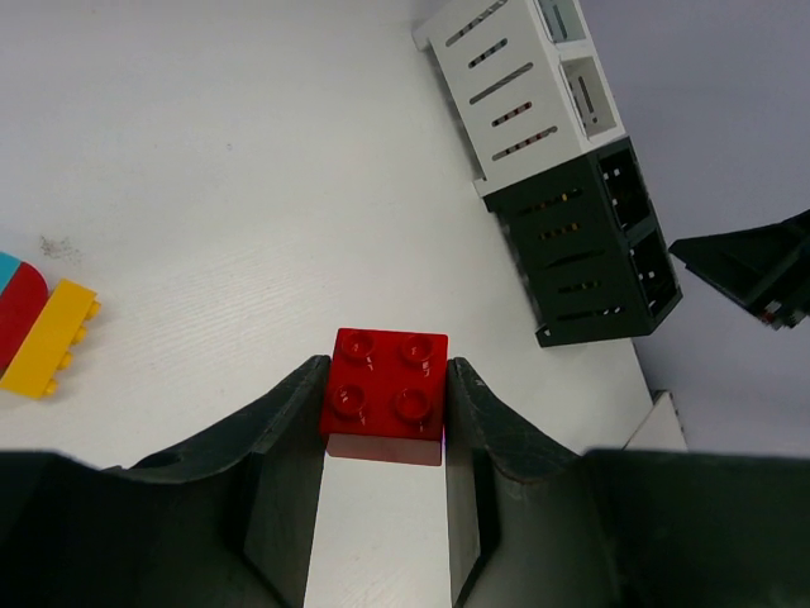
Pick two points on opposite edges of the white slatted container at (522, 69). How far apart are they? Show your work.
Real span ≈ 14.4 cm
Edge pixels: (456, 103), (592, 46)
Apparent span = √((592 - 456)² + (103 - 46)²) = 147 px
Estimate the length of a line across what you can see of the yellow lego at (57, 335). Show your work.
Real span ≈ 6.1 cm
Edge pixels: (22, 395), (85, 289)
Apparent span = √((85 - 22)² + (395 - 289)²) = 123 px
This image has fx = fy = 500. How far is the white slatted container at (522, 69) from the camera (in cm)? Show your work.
Depth = focal length · real span / apparent span = 500 · 14.4 / 147 = 49.0 cm
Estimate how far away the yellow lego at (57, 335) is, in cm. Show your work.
Depth = focal length · real span / apparent span = 500 · 6.1 / 123 = 24.8 cm
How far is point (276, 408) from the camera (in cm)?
10.1
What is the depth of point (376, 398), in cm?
13.1
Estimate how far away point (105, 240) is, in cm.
30.8
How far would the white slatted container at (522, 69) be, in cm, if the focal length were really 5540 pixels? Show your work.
Depth = focal length · real span / apparent span = 5540 · 14.4 / 147 = 542.7 cm
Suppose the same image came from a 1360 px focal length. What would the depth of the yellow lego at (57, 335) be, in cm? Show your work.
Depth = focal length · real span / apparent span = 1360 · 6.1 / 123 = 67.4 cm
